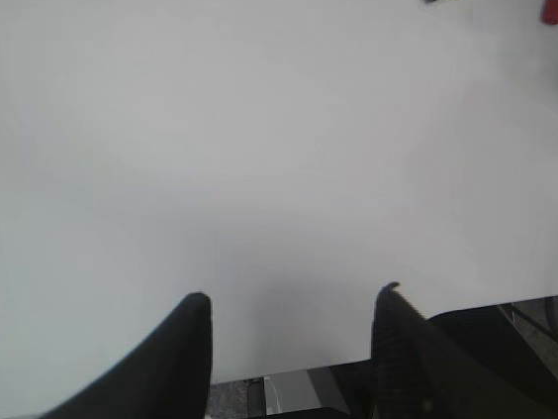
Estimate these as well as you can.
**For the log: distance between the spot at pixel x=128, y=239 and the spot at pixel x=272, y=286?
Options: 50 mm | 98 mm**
98 mm

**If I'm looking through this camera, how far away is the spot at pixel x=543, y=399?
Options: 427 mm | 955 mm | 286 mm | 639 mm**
427 mm

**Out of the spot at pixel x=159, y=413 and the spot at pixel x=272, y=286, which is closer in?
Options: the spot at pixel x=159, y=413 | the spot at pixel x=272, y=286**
the spot at pixel x=159, y=413

